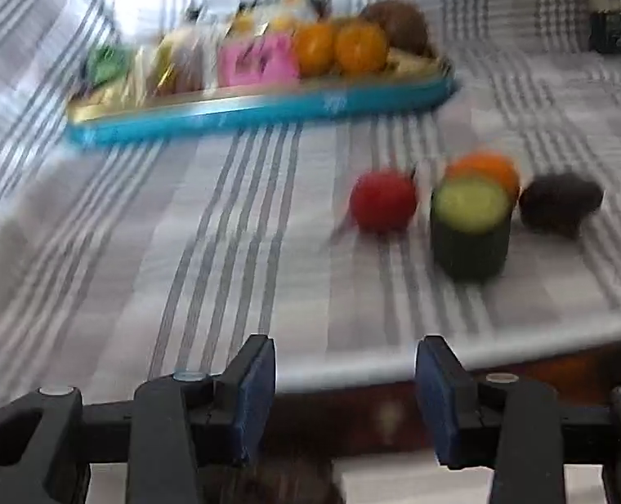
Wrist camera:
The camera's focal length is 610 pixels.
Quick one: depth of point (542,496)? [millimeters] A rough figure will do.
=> It's about 67 mm away.
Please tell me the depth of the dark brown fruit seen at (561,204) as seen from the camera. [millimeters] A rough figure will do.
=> Somewhere near 280 mm.
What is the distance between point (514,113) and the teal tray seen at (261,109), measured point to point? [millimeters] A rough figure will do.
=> They're about 182 mm apart.
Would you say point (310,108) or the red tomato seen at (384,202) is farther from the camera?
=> It's point (310,108).
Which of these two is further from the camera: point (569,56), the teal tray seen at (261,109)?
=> Point (569,56) sits farther back.
